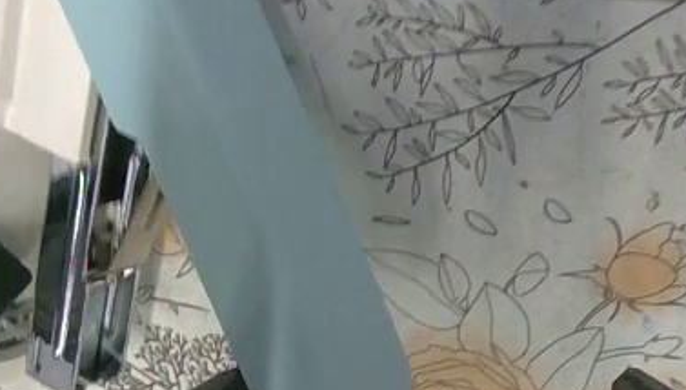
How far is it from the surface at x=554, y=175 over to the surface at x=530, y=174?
Going straight from the surface at x=554, y=175 to the surface at x=530, y=174 covers 0.2 in.
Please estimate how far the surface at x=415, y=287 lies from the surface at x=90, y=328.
A string stretched from the surface at x=415, y=287 to the surface at x=90, y=328 would measure 2.8 in.
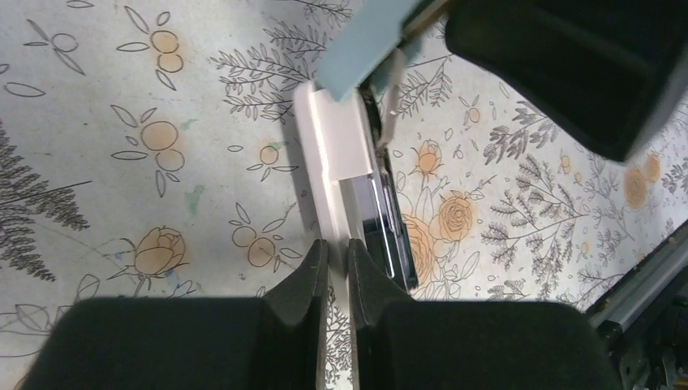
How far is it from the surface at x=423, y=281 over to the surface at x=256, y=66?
Going straight from the surface at x=423, y=281 to the surface at x=256, y=66 covers 5.4 in.
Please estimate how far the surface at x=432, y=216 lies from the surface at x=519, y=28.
A string stretched from the surface at x=432, y=216 to the surface at x=519, y=28 would measure 4.4 in.
